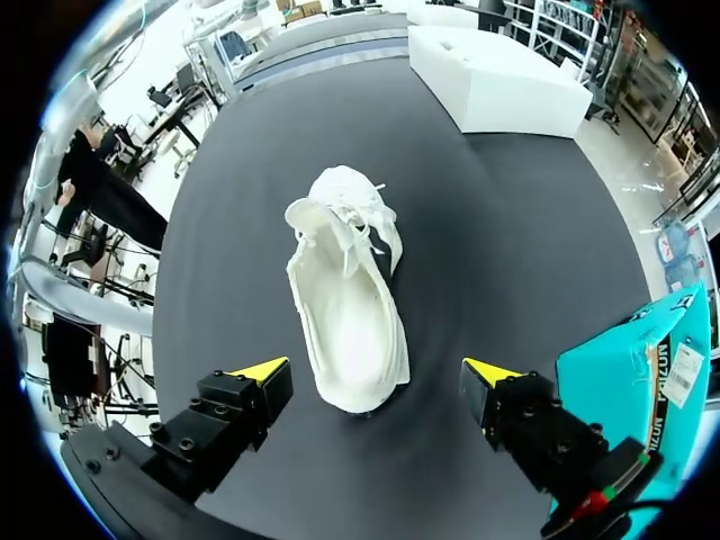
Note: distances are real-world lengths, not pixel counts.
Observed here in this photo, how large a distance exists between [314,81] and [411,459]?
0.86 meters

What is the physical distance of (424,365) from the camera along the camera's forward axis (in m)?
0.25

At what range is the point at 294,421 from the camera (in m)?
0.24

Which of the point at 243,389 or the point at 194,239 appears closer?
the point at 243,389

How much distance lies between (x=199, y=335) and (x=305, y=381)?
0.667 feet

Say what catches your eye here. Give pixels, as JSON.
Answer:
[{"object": "sneaker", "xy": [343, 305]}, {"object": "teal box", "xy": [636, 350]}]

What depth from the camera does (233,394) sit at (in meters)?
0.06

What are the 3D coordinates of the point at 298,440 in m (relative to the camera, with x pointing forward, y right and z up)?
(0.232, -0.098, -0.205)

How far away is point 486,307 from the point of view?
258mm

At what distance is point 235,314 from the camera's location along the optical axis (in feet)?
0.97

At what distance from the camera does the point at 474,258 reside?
27.9 centimetres

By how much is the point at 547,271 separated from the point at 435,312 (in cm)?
17.0

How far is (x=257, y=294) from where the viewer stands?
0.984ft

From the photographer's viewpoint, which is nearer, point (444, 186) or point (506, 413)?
point (506, 413)

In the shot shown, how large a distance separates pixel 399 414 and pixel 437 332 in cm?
10.4

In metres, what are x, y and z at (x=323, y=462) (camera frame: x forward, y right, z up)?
(0.220, -0.066, -0.230)

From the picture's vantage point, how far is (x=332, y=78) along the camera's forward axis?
489 mm

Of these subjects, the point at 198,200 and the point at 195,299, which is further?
the point at 198,200
